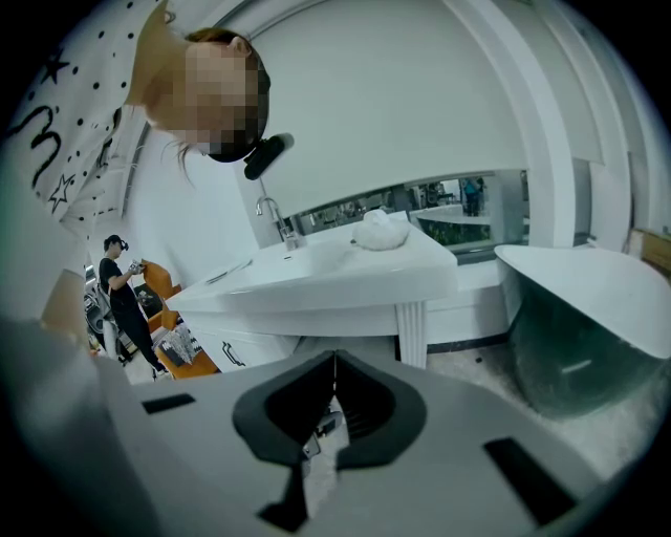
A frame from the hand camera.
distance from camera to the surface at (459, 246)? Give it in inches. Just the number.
41.2
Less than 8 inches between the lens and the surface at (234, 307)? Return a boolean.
false
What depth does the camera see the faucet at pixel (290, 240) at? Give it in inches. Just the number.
27.2
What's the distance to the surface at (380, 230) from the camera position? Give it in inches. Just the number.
13.6
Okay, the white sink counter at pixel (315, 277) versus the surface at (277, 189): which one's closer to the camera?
white sink counter at pixel (315, 277)
